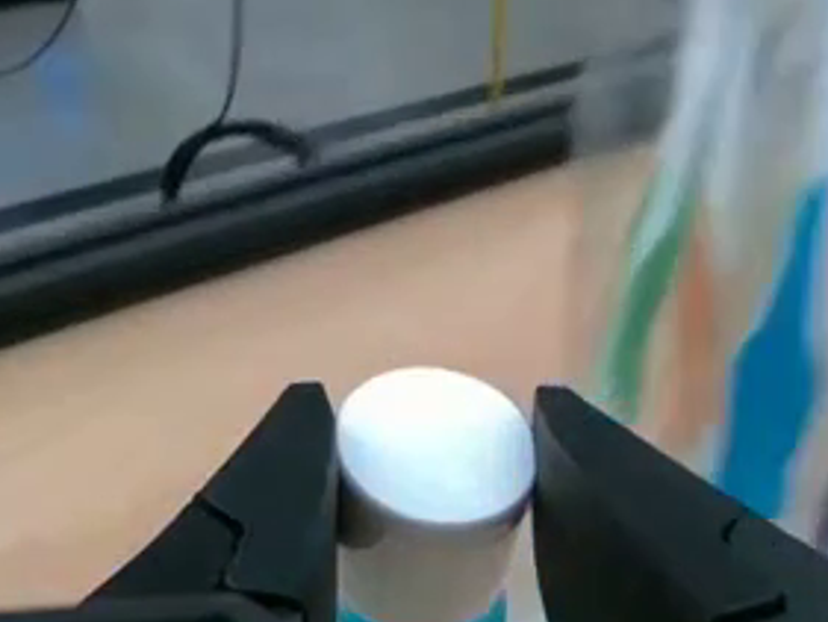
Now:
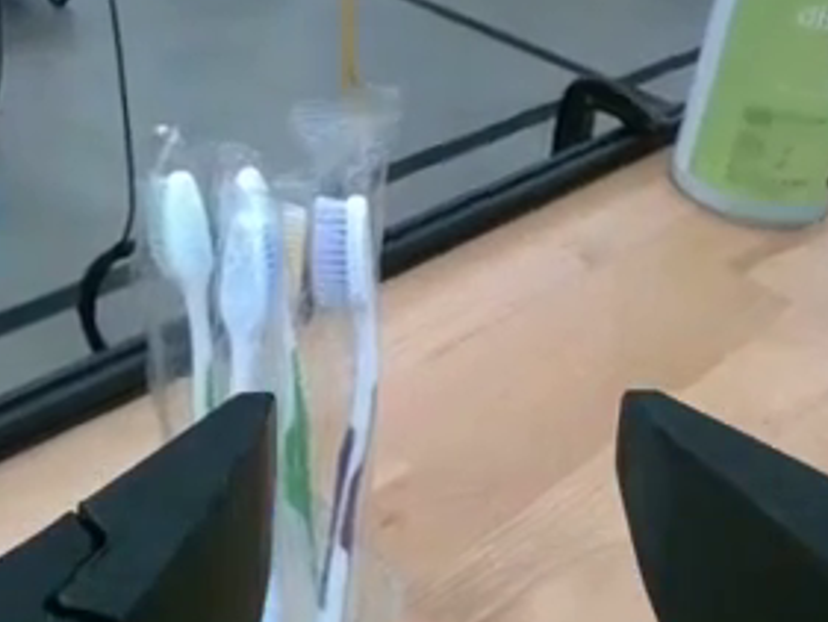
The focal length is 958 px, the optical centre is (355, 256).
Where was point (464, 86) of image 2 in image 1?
[577, 12]
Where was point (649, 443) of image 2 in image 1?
on the gripper
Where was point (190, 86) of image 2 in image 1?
out of view
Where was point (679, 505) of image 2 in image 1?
on the gripper
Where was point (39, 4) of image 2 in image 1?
out of view
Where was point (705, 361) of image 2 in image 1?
out of view
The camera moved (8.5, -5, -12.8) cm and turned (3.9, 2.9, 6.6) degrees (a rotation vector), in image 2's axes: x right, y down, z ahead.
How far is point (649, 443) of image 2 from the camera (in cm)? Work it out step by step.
Same point in image 1: it moves with the camera, so can't triangulate
Depth ~ 9.7 cm
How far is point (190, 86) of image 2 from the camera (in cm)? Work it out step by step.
Same point in image 1: out of view, so can't triangulate
Depth ~ 271.0 cm
